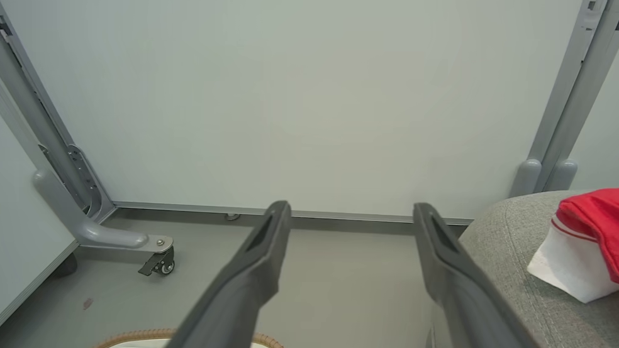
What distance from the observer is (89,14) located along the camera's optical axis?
54.7 cm

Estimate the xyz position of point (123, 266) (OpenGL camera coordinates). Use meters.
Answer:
(-0.421, -0.211, -0.731)

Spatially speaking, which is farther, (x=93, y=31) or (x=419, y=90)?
(x=93, y=31)

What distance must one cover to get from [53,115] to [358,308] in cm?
73.5

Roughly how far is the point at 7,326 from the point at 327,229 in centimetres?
67.8

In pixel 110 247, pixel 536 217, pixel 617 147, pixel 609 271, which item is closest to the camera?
pixel 609 271

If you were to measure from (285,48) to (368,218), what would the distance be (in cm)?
38.8

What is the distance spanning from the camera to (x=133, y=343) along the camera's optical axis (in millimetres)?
424

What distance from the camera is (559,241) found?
0.212 metres

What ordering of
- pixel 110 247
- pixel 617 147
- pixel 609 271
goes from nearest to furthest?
pixel 609 271 < pixel 617 147 < pixel 110 247

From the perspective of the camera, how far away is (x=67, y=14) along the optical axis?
1.822 feet

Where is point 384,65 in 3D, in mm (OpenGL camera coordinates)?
(122, 178, -498)

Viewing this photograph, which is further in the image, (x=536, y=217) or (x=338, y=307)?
(x=338, y=307)

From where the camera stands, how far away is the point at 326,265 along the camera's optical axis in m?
0.665

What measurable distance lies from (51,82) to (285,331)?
659mm

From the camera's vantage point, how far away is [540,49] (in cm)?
43.6

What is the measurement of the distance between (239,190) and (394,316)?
41.8 cm

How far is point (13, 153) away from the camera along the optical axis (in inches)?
22.53

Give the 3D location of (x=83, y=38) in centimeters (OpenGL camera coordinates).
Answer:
(-39.3, 23.8, -57.3)

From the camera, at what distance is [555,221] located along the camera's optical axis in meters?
0.211

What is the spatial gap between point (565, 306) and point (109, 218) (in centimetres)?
99.2

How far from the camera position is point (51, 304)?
66.0 centimetres

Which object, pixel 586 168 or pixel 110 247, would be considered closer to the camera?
pixel 586 168
